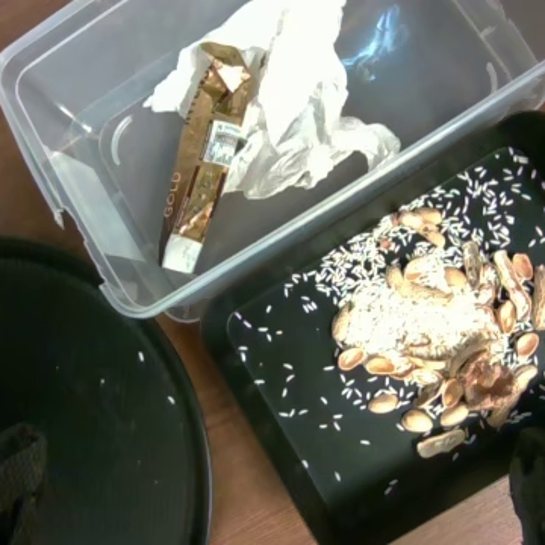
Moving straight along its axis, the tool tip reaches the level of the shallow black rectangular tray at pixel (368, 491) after 17.3 centimetres.
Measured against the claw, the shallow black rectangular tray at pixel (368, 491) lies right.
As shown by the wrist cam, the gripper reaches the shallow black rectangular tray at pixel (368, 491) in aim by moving down.
